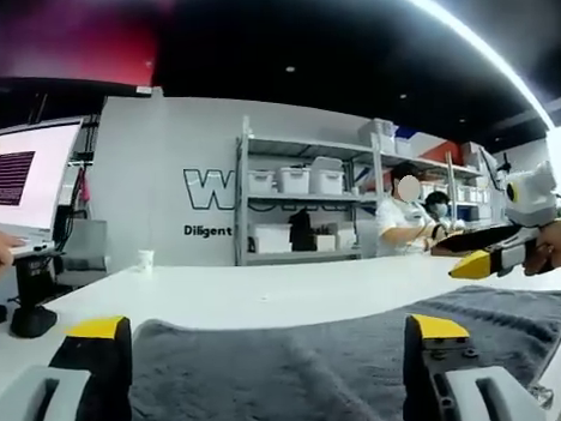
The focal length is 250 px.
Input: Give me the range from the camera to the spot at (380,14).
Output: around 67.9 inches
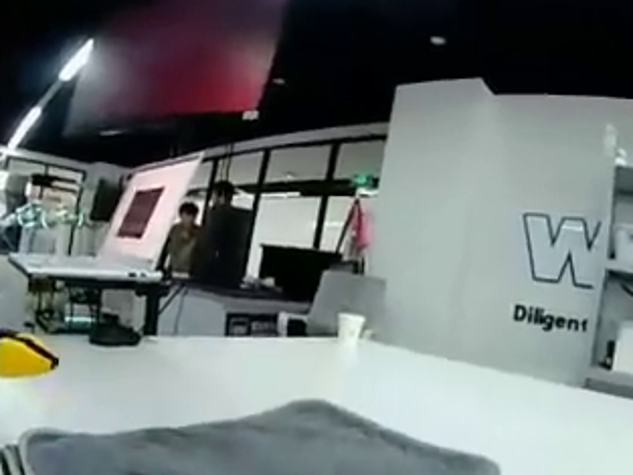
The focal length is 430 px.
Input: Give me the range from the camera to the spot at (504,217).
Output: around 109.3 inches
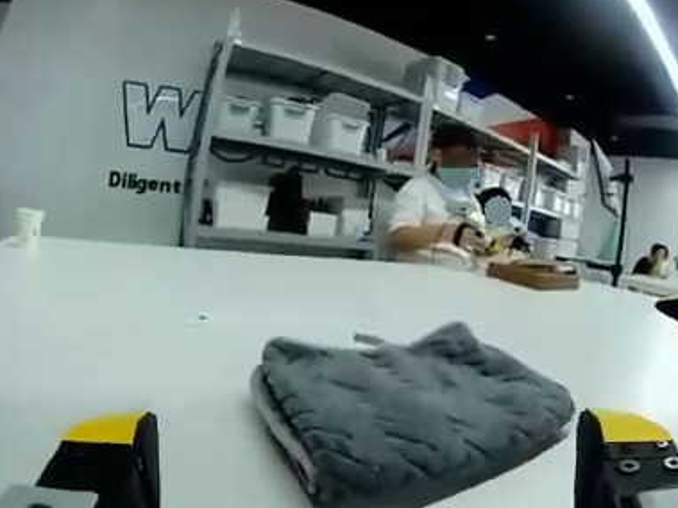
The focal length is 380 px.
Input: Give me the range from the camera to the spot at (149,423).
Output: around 3.8 inches
